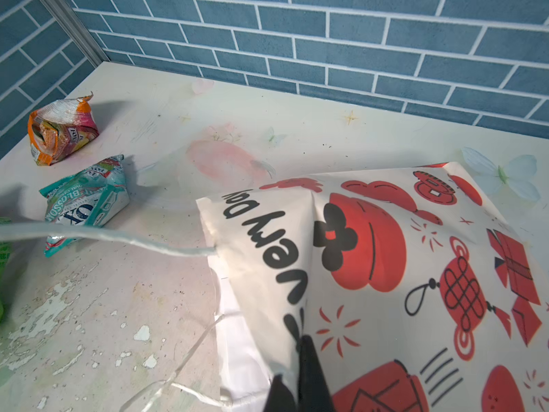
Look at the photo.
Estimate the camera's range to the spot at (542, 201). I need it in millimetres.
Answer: About 293 mm from the camera.
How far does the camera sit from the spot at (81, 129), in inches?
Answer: About 18.4 in from the camera.
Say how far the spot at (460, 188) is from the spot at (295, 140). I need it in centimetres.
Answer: Just about 26.4 cm.
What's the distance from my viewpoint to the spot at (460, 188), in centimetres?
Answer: Somewhere near 21.7 cm.
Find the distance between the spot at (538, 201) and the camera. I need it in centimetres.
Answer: The depth is 29.3 cm.
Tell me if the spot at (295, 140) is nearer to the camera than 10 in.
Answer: No
